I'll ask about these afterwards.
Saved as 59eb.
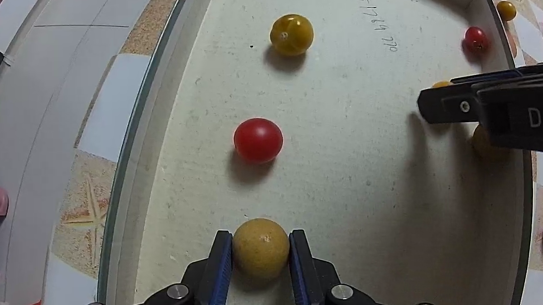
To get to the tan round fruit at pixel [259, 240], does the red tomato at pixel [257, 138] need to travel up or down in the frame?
Down.
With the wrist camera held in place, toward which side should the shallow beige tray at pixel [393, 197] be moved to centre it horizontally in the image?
Left.
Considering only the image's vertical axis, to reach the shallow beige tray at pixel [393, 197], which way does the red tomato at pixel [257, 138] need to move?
Down.
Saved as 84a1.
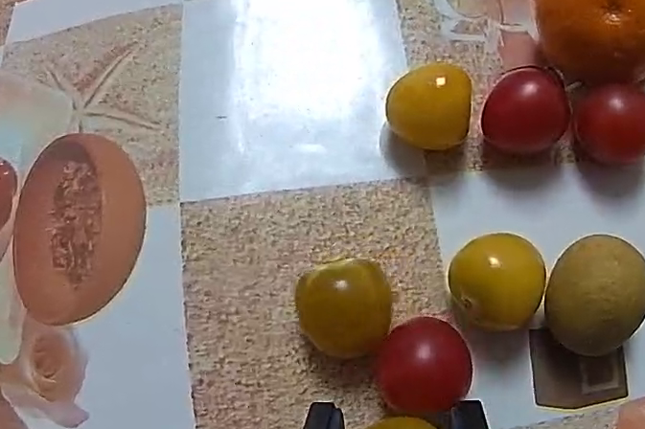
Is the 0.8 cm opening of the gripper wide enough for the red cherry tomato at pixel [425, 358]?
No.
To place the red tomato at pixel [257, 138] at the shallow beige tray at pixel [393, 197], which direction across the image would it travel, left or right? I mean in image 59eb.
Right.
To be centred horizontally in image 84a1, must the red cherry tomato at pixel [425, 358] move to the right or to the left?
Left.
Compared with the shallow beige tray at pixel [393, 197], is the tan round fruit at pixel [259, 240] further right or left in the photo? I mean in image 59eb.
Left.
